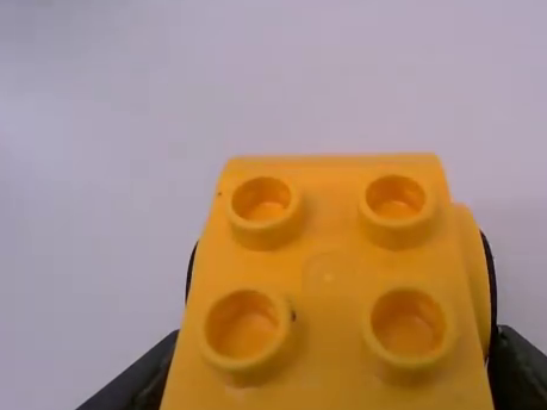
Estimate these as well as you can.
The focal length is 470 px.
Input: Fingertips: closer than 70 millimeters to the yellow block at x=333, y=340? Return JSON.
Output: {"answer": true}
